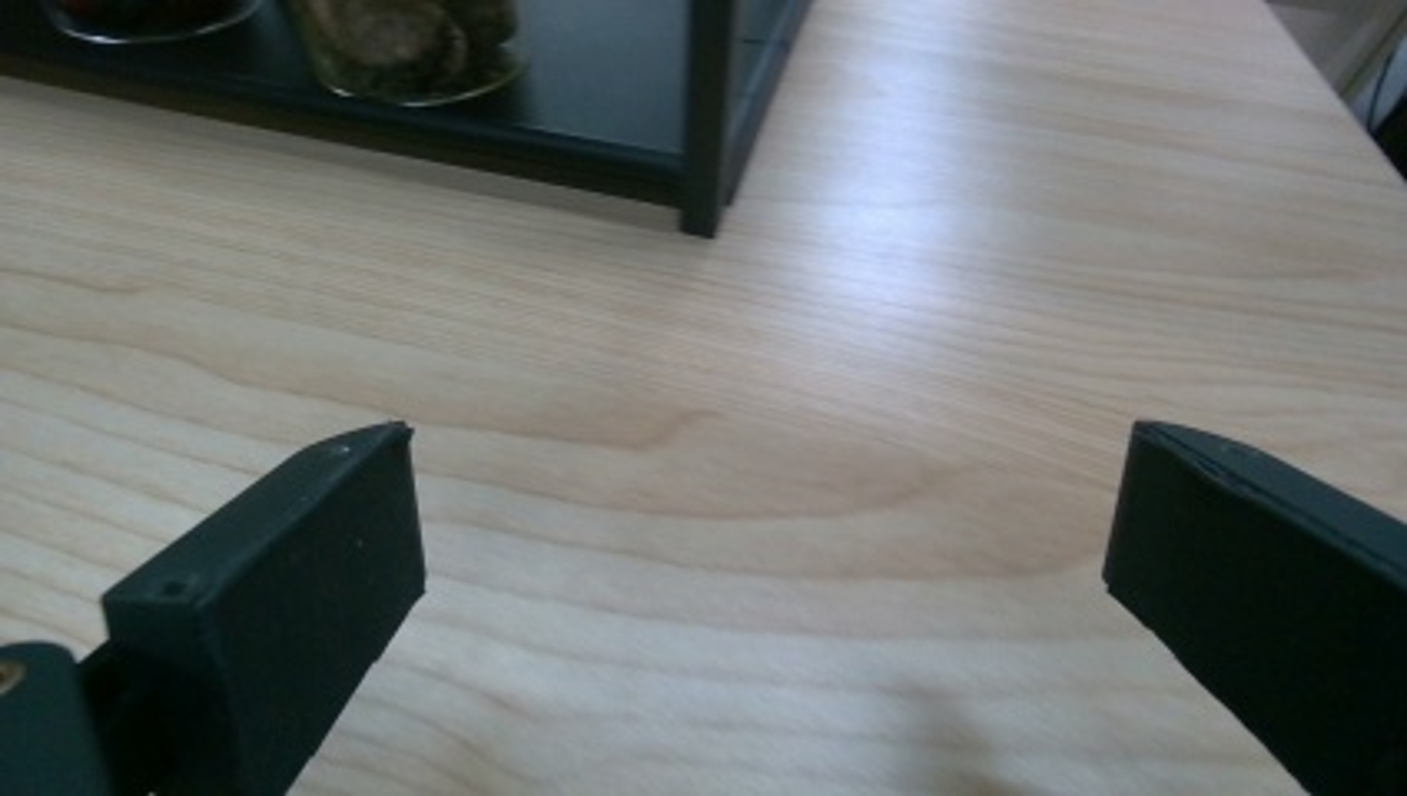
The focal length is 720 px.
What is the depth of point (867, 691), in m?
0.12
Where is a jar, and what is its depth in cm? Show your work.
Position in the image: (396, 51)
Edge pixels: (306, 53), (519, 53)
Size in pixels = 519 - 306 = 213 px
Actual size ≈ 6.0 cm
Distance = focal length * actual size / size in pixels = 720 * 6.0 / 213 = 20.3 cm
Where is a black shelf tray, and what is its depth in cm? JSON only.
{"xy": [632, 107], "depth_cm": 21.0}
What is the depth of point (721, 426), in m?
0.15
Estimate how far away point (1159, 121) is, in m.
0.25
